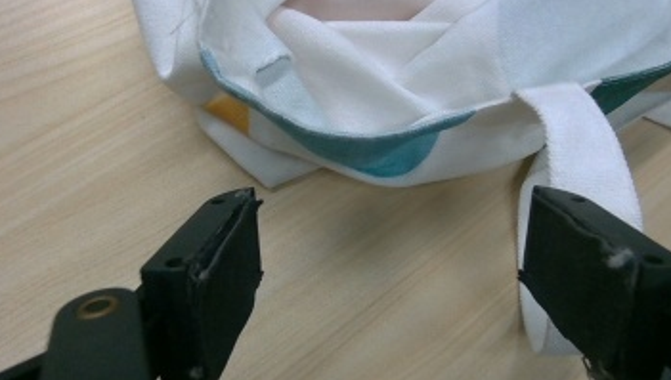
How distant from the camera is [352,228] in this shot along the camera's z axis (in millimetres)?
178

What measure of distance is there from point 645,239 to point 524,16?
12.0cm

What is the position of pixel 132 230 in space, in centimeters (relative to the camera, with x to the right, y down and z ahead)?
(-8.2, 1.6, 17.3)

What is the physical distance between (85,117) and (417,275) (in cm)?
16.4

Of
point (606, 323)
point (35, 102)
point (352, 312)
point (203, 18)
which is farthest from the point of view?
point (35, 102)

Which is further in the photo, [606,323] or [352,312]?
[352,312]

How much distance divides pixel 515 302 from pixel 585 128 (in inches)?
3.38

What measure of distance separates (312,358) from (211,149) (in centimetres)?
9.9

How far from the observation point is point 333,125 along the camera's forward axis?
0.165 metres

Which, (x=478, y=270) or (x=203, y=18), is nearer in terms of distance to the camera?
(x=203, y=18)

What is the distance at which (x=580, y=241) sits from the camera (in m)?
0.076

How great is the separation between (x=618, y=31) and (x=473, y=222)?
0.356ft

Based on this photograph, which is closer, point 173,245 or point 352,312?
point 173,245

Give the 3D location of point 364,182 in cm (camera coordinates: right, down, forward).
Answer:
(1.3, -0.3, 18.7)

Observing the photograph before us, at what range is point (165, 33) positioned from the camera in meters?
0.164

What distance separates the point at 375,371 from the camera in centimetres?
15.6

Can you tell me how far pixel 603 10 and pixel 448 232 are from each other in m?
0.118

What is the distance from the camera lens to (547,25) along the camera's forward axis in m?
0.163

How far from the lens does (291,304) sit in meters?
0.164

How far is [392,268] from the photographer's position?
0.172 metres

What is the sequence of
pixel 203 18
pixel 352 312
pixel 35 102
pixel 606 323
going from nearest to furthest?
pixel 606 323, pixel 203 18, pixel 352 312, pixel 35 102

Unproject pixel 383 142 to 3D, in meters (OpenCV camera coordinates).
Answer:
(0.015, -0.015, 0.132)

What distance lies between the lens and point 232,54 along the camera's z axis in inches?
5.70
